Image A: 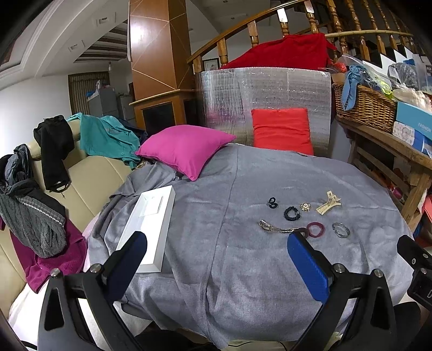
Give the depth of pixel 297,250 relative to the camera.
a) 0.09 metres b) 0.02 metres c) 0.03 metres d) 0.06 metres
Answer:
a
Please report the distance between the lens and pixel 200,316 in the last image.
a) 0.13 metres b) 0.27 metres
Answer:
b
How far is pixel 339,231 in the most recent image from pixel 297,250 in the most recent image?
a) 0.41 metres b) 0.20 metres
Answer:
a
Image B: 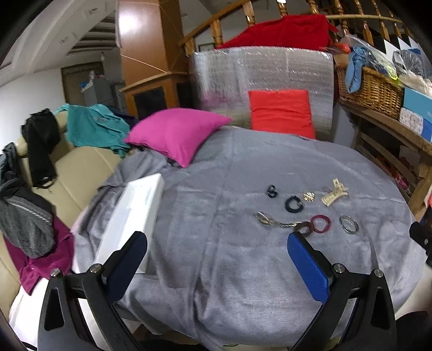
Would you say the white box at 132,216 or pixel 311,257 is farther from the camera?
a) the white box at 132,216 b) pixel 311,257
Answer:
a
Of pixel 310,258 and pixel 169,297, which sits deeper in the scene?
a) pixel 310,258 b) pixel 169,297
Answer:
b
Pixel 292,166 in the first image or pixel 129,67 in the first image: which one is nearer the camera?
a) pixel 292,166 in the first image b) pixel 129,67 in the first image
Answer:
a
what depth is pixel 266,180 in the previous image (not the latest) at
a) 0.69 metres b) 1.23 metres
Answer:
a
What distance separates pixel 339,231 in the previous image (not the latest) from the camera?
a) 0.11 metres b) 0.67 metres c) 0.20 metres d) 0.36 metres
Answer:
d
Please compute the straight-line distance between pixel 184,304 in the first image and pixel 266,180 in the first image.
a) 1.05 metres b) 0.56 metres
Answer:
b
